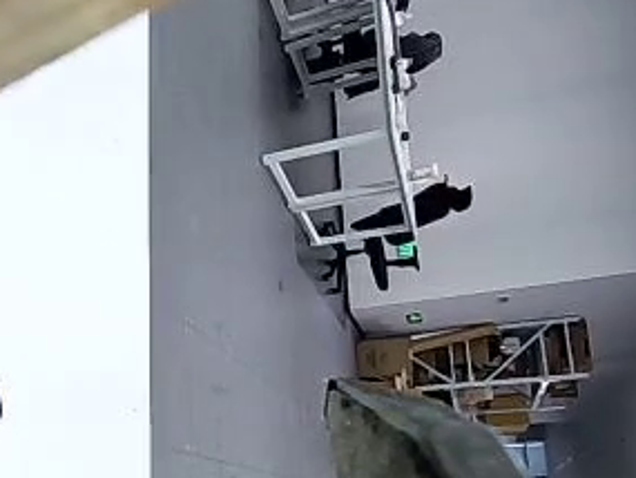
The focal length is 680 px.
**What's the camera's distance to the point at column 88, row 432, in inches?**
Approx. 12.2 inches

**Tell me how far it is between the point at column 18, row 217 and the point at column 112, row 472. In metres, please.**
Approx. 0.137 metres

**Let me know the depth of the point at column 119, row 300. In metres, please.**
Approx. 0.361 metres

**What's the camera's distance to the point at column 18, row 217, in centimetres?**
Approx. 28.9 centimetres

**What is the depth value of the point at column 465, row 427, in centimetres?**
Approx. 7.5 centimetres

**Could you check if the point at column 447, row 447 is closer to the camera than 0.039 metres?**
No

